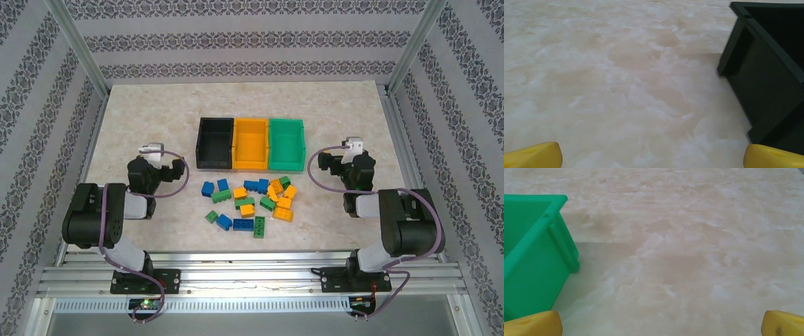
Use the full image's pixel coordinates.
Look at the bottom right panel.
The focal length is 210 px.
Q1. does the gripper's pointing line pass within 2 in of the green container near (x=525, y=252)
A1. no

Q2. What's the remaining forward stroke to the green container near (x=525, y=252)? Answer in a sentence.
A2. Counting only the direction the gripper points, the green container near (x=525, y=252) is ahead of the jaw tips by 2.5 in.

